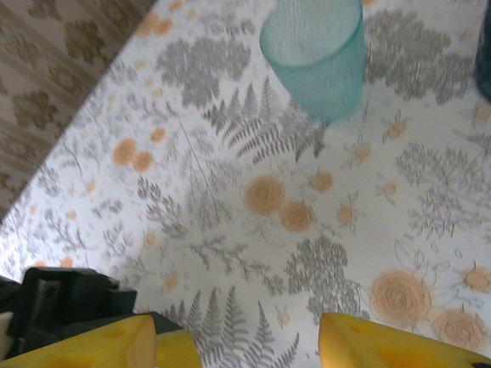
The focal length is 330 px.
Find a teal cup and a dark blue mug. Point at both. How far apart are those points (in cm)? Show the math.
Teal cup: at (311, 38), depth ≈ 26.8 cm
Dark blue mug: at (488, 65), depth ≈ 23.6 cm
Offset across the image ≈ 12.5 cm
Depth offset = 26.8 - 23.6 = 3.2 cm
Straight-line distance = √(offset across the image² + depth offset²) = √(12.5² + 3.2²) = 12.9 cm
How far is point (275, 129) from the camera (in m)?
0.347
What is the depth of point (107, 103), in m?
0.493
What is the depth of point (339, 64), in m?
0.237
